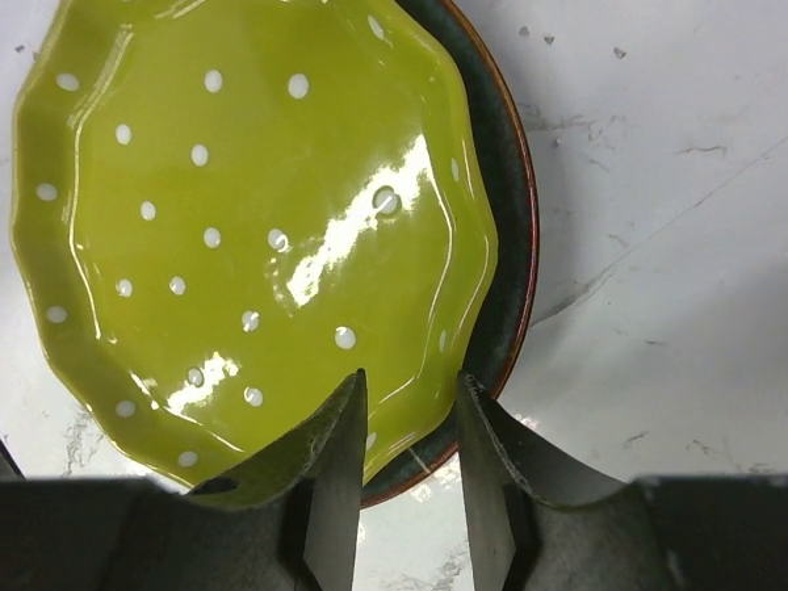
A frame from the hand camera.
Input: how far is the plate seen at column 252, row 219 off the gripper centerline, left or right?
Output: 2.2 inches to the left
Input: Estimate how much forward motion is left before the fingertips draw even with the plate seen at column 252, row 219.
Output: approx. 2.6 inches
